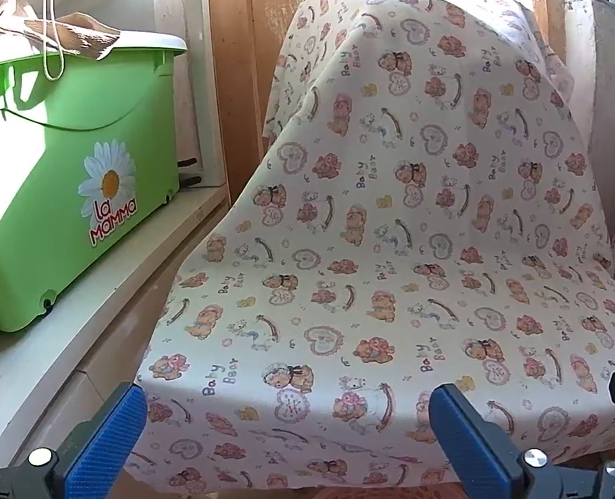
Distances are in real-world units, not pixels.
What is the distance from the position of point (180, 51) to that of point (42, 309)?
0.412 m

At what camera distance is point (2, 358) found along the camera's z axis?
208 mm

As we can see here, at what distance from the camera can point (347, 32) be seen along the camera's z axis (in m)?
0.346

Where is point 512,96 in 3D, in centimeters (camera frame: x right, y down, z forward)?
(24.2, -18.7, 31.5)

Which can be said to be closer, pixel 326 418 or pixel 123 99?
pixel 326 418

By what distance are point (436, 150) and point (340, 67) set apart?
0.141 m

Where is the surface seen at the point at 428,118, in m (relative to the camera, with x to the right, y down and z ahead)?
(0.136, -0.149, 0.344)

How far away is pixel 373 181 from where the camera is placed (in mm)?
381

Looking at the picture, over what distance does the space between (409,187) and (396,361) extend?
0.210m

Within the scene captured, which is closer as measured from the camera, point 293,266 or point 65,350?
point 65,350

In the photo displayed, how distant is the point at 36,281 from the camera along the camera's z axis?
0.815 feet

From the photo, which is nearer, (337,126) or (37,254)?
(37,254)

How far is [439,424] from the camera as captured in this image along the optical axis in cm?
9.3

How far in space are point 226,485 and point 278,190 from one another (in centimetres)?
33.8

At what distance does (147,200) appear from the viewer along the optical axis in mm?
442

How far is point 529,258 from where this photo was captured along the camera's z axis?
38.9 centimetres

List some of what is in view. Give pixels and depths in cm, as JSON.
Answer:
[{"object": "bear-print cloth", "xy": [398, 262], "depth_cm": 38.3}, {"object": "green tub", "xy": [36, 185], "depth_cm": 23.4}]

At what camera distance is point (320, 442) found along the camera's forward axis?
24.2 cm
